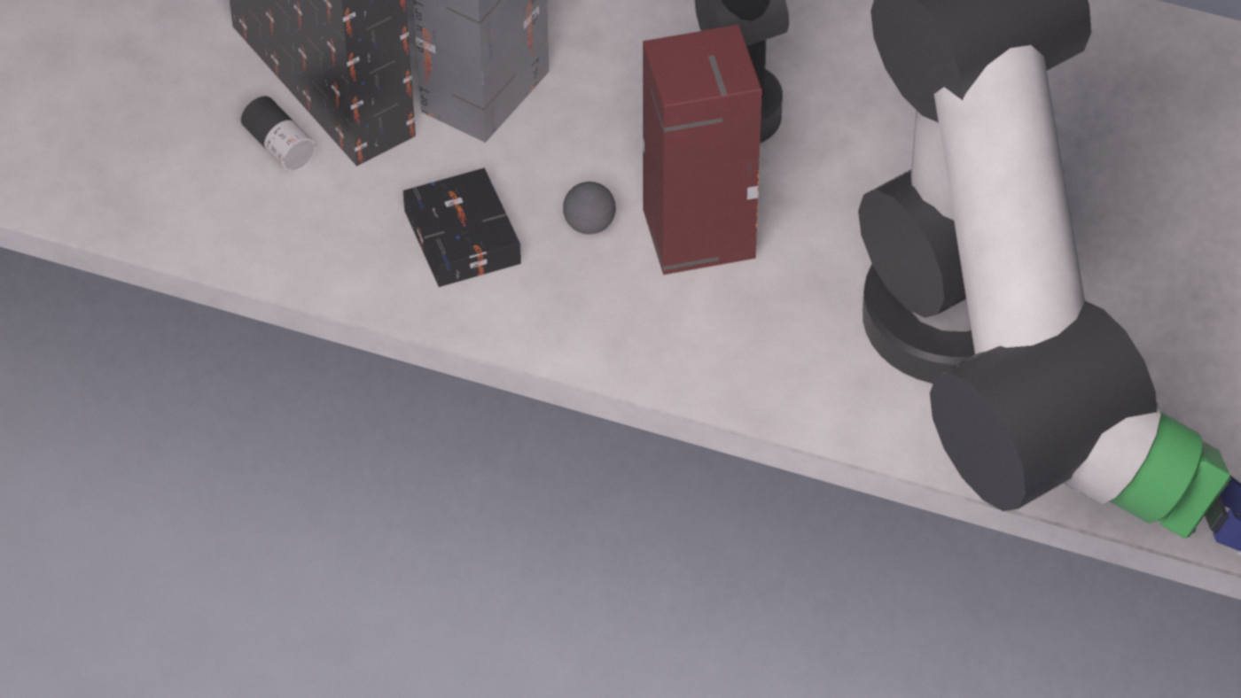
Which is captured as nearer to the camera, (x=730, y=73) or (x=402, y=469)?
(x=730, y=73)

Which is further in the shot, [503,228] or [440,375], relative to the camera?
[440,375]

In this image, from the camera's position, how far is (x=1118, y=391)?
2.549 metres

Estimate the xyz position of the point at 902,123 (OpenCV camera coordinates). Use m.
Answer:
(0.233, -0.186, 3.053)

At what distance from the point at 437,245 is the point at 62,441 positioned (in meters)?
0.910

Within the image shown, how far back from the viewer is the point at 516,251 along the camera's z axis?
294.3cm

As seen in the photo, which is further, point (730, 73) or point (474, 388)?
point (474, 388)

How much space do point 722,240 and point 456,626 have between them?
77.6 centimetres

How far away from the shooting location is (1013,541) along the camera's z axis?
3.640 metres

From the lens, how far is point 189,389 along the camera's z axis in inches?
148.32

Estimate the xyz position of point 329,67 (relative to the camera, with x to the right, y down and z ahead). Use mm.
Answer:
(-234, -226, 2970)

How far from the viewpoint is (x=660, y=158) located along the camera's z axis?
285.6cm

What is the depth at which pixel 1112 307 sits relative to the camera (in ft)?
9.602

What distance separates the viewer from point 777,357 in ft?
9.503

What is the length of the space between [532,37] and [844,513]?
2.666 feet

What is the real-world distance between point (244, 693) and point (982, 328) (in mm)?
1183

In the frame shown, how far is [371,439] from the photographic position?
3725 millimetres

